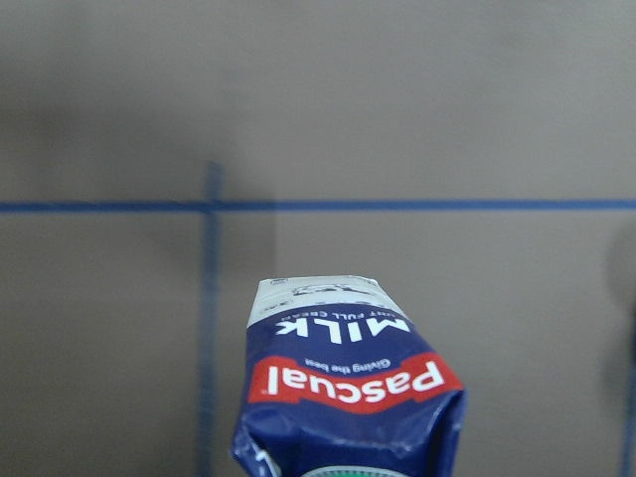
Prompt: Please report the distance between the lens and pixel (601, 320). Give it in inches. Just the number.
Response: 13.7

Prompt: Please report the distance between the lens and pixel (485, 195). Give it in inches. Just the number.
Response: 13.1

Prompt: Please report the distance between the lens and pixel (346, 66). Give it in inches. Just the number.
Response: 12.5

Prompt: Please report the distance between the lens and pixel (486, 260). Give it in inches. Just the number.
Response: 13.3

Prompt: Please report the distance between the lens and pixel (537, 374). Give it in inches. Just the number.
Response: 13.7

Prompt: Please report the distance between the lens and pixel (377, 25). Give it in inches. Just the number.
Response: 12.5

